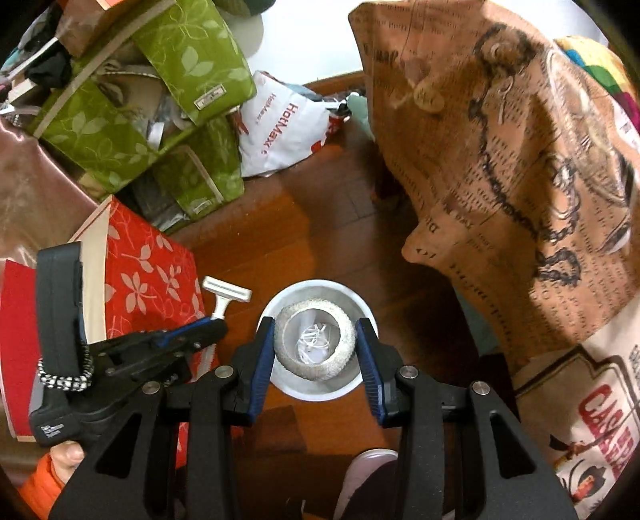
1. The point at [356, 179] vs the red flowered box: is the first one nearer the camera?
no
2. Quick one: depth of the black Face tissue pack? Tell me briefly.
The camera can't see the black Face tissue pack from here.
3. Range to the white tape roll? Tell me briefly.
Around 4.5 inches.
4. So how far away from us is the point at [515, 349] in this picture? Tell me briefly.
About 7.0 inches.
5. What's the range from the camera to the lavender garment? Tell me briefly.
There isn't a lavender garment in this view.
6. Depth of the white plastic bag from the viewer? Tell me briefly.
Somewhere near 23.8 inches.
